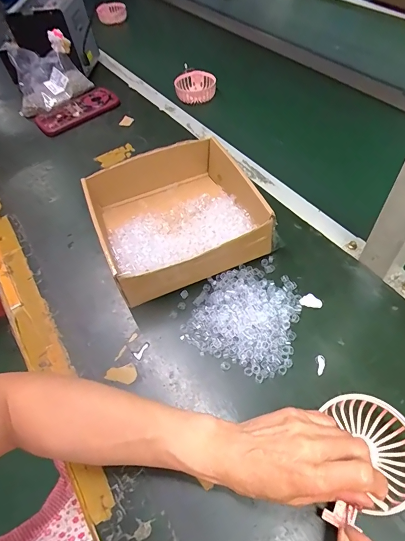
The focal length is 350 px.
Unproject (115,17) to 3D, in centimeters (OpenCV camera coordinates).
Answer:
(-27.3, -79.2, 108.8)

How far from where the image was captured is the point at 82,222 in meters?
0.531

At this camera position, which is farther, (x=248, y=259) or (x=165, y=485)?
(x=248, y=259)

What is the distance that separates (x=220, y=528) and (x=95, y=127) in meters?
0.671

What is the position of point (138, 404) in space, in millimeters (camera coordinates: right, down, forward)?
(-59, 124, 321)

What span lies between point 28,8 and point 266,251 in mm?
780

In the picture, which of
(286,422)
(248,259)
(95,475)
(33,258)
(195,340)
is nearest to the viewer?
(286,422)

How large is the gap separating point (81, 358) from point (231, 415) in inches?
7.14

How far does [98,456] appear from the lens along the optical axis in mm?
308

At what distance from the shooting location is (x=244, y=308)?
39.6cm

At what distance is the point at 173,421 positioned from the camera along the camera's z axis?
0.313 m

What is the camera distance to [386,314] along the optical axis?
1.310 ft

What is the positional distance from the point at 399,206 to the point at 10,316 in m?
0.475

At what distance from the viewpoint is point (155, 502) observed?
12.29 inches

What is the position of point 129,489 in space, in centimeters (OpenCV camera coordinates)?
(-6.7, 20.2, 32.1)

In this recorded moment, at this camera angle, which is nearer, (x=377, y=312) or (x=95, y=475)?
(x=95, y=475)

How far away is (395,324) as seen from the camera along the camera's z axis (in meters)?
0.391

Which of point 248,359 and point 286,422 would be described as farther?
point 248,359

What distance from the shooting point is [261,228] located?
0.412m

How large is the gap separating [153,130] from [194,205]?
244 millimetres

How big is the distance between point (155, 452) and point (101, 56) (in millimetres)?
954

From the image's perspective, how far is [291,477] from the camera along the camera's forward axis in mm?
257

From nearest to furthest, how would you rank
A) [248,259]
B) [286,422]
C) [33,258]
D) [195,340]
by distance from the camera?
[286,422] < [195,340] < [248,259] < [33,258]
